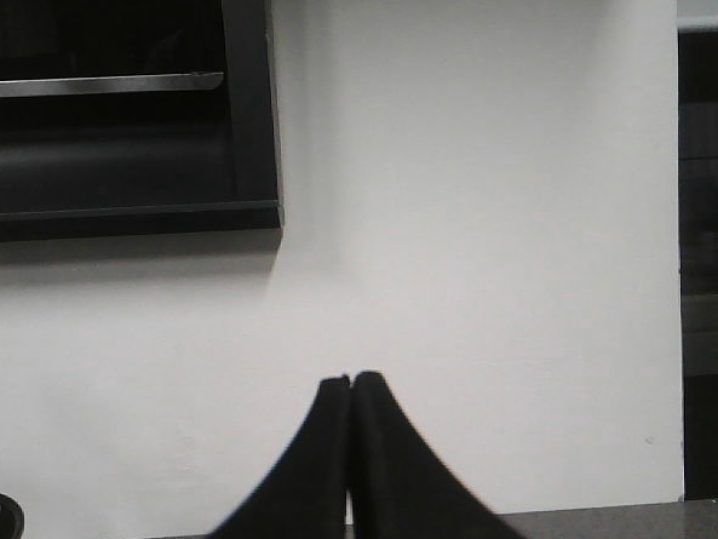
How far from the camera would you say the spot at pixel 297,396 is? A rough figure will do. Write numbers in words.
Twenty-four inches
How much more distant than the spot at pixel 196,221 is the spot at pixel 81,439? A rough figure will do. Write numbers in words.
Three inches
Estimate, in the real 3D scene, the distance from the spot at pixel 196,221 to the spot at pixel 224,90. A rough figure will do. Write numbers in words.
Five inches
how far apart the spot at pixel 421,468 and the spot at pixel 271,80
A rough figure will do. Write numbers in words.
Nineteen inches
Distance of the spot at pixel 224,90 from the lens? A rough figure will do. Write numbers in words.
Twenty-one inches
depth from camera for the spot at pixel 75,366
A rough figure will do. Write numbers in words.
Twenty-three inches
